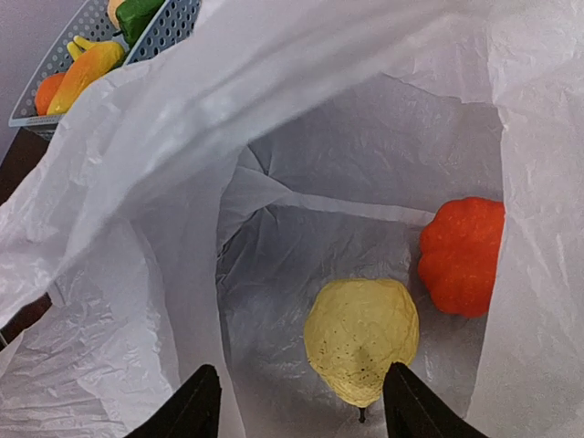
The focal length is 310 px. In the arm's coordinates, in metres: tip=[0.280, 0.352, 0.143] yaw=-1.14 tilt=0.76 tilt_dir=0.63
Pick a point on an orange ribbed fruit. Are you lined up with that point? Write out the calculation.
Orange ribbed fruit: at (463, 255)
Spot straight below the gripper: (323, 359)
Error right in the picture ≈ 0.086 m
Error up in the picture ≈ 0.054 m
Picture right, in the arm's axes = (cos(yaw), sin(yaw)) = (cos(-1.14), sin(-1.14)) = (0.418, -0.909)
Picture up, in the arm's axes = (-sin(yaw), cos(yaw)) = (0.909, 0.418)
Move = error right × picture right + error up × picture up = 0.086 × (0.418, -0.909) + 0.054 × (0.909, 0.418) = (0.085, -0.056) m
Target = tip + move = (0.280, 0.352) + (0.085, -0.056) = (0.365, 0.296) m
Length of the move = √(0.085² + (-0.056)²) = 0.102 m
Lined up (within 0.02 m)? 0.102 ≥ 0.02, so no
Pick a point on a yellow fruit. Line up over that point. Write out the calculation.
Yellow fruit: at (362, 339)
Spot straight below the gripper: (323, 359)
Error right in the picture ≈ 0.020 m
Error up in the picture ≈ 0.011 m
Picture right, in the arm's axes = (cos(yaw), sin(yaw)) = (cos(-1.14), sin(-1.14)) = (0.418, -0.909)
Picture up, in the arm's axes = (-sin(yaw), cos(yaw)) = (0.909, 0.418)
Move = error right × picture right + error up × picture up = 0.020 × (0.418, -0.909) + 0.011 × (0.909, 0.418) = (0.018, -0.014) m
Target = tip + move = (0.280, 0.352) + (0.018, -0.014) = (0.298, 0.338) m
Length of the move = √(0.018² + (-0.014)²) = 0.023 m
Already lined up (within 0.02 m)? 0.023 ≥ 0.02, so no
